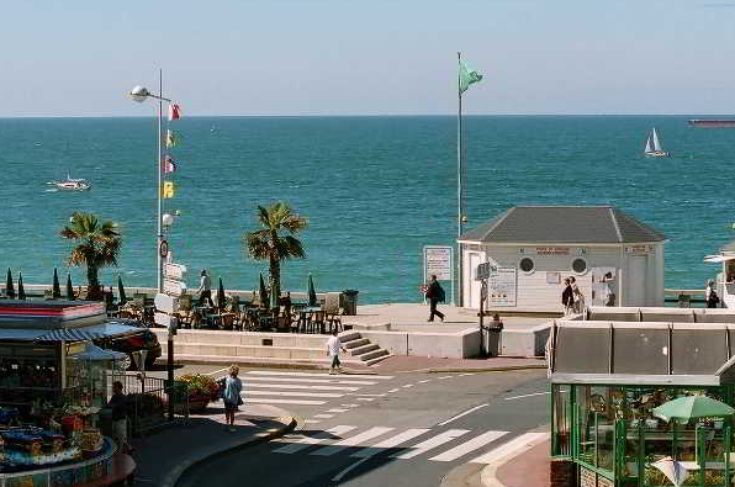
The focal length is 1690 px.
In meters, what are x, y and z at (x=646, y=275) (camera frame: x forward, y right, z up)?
(53.65, 8.80, -1.01)

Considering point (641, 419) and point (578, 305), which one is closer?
point (641, 419)

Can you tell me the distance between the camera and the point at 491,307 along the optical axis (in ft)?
176

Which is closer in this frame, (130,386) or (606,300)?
(130,386)

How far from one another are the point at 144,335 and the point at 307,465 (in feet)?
30.0

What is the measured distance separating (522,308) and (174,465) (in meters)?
23.3

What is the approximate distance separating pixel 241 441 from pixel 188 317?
16.9 metres

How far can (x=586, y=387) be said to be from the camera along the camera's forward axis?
2960 cm

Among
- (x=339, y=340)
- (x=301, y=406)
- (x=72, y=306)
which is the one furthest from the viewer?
(x=339, y=340)

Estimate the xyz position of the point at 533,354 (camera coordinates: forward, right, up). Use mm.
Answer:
(46778, 4560, -3051)

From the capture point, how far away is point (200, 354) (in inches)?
1842

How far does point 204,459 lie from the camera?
32369 millimetres

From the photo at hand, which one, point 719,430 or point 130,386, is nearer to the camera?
point 719,430

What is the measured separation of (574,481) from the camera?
97.1 feet

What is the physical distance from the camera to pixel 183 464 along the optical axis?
1243 inches

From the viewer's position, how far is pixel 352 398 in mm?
40489

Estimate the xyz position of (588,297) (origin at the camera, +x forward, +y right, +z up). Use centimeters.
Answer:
(5277, 687, -168)

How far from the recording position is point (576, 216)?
54.4m

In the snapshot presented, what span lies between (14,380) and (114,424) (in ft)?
7.12

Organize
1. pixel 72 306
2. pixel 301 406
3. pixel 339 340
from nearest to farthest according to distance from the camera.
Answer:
pixel 72 306, pixel 301 406, pixel 339 340

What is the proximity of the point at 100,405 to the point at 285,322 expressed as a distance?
16383 millimetres

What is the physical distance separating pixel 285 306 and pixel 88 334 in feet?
60.0

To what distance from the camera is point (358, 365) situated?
45.4 m
